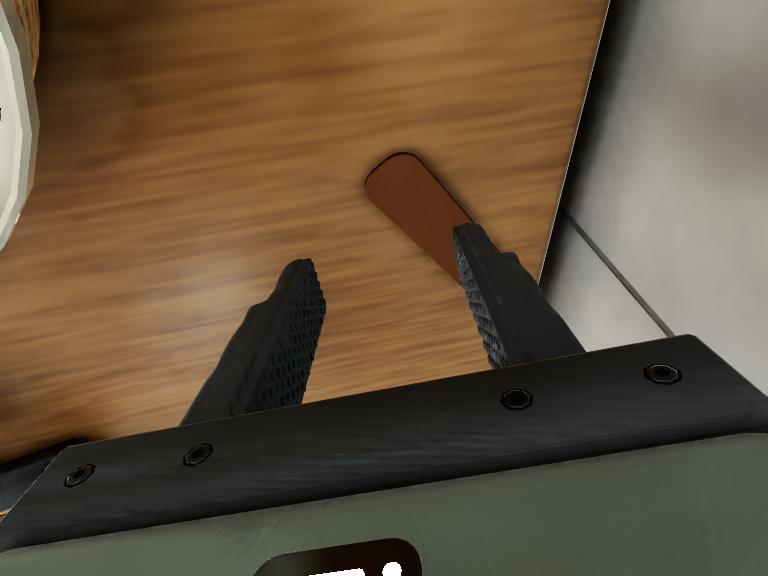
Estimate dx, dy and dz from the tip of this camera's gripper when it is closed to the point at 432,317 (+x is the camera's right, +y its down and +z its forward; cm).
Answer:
(3.1, 2.8, 12.0)

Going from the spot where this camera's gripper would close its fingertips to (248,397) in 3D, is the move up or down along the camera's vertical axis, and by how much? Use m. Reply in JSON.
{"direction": "down", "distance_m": 0.033}

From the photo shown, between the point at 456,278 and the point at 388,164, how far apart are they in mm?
94

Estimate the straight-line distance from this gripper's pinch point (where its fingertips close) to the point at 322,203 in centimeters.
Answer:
6.1

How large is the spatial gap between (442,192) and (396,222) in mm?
28

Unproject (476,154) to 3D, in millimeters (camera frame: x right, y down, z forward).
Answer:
(46, -66, 225)

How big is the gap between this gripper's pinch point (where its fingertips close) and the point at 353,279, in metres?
0.082

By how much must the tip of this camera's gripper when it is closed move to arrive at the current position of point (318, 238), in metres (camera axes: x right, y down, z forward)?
(-0.036, -0.018, 0.054)

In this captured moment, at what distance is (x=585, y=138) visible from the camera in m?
0.251

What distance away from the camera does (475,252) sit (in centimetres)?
14.7

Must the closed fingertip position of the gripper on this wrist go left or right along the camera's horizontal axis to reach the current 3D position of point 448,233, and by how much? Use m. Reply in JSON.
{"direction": "right", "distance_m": 0.035}

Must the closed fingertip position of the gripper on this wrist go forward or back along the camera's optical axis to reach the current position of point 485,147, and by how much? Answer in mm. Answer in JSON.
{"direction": "forward", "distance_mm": 38}

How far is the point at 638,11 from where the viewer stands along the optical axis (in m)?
0.196

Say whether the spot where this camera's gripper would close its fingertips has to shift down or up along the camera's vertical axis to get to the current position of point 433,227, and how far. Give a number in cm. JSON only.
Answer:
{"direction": "up", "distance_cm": 2.5}

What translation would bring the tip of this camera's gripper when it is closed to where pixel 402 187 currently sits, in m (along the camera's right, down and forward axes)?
(0.008, -0.042, 0.040)

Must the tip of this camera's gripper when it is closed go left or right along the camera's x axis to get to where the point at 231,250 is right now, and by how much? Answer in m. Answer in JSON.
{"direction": "left", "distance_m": 0.079}

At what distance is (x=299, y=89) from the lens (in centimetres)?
18.6

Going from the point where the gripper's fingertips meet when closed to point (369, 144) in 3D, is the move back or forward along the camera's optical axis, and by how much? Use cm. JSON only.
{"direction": "forward", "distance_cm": 2.3}

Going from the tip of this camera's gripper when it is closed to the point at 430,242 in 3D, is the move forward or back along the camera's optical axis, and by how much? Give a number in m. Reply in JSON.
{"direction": "forward", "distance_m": 0.069}

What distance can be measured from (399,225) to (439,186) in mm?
29
